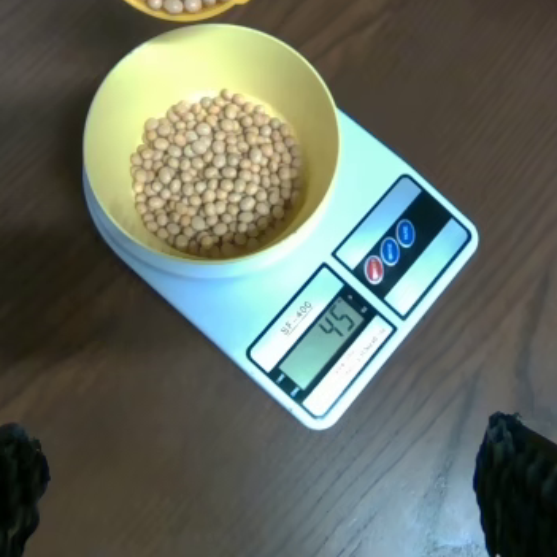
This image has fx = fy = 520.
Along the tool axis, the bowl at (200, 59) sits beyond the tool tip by 22.1 centimeters.
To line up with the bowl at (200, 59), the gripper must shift left.
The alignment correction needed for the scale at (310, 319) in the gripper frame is 2.7 centimeters right and 7.6 centimeters down.
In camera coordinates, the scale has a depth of 28.5 centimeters.
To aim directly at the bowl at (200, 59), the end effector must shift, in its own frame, up.
